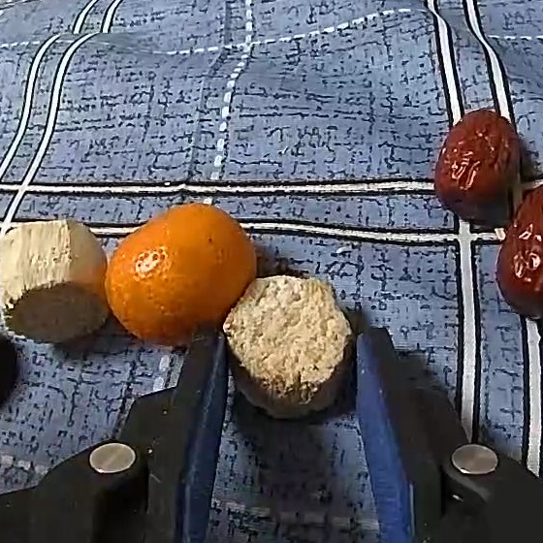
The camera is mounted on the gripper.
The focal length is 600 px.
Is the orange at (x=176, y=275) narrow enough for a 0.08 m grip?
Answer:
Yes
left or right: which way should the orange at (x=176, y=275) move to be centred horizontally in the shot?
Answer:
Right
